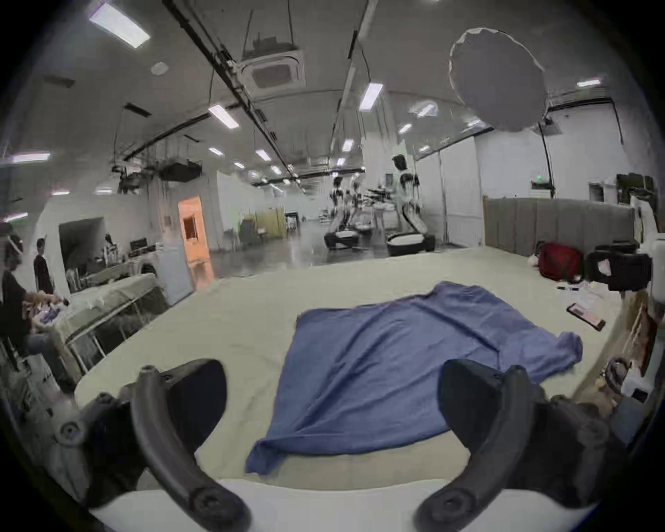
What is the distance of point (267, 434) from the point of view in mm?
224

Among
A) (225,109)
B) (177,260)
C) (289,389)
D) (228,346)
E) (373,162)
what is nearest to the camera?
(289,389)

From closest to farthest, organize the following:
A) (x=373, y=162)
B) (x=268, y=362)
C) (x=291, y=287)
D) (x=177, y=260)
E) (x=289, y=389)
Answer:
1. (x=289, y=389)
2. (x=268, y=362)
3. (x=291, y=287)
4. (x=177, y=260)
5. (x=373, y=162)

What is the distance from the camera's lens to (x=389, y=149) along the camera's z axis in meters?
5.391

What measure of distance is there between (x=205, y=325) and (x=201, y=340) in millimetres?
111

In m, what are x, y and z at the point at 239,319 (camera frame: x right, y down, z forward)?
(-0.330, 0.187, 0.628)

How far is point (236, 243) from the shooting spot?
6.685 meters

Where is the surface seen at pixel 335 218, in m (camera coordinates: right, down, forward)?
(0.051, -1.006, 4.038)

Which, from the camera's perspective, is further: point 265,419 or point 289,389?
point 289,389

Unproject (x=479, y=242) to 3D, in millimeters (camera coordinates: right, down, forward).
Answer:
(2186, -362, 2411)

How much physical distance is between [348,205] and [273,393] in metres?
3.926

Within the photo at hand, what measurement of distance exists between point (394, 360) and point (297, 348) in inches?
8.99

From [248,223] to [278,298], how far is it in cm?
649.0

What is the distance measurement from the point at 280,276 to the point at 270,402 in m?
0.843

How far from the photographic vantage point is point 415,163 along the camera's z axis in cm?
386.3

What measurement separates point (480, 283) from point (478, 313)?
0.910 feet

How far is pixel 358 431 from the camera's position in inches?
8.93

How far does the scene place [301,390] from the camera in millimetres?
315

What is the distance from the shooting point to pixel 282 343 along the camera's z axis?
476mm

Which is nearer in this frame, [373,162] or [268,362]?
[268,362]

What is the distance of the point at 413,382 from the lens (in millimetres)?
298

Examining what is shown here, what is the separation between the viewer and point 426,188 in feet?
11.960

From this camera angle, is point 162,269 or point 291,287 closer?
point 291,287
